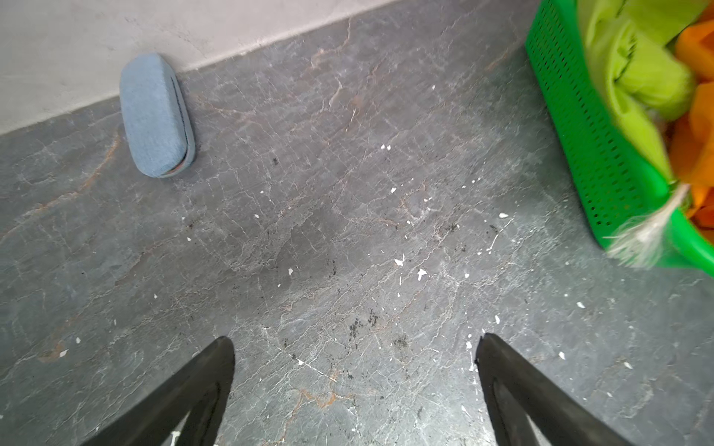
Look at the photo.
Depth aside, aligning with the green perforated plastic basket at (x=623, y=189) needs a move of 24cm to the right and 1cm up.
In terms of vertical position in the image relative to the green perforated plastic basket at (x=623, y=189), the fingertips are further down.
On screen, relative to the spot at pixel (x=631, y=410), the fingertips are higher.
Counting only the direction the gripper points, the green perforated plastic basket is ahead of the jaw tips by 14cm.
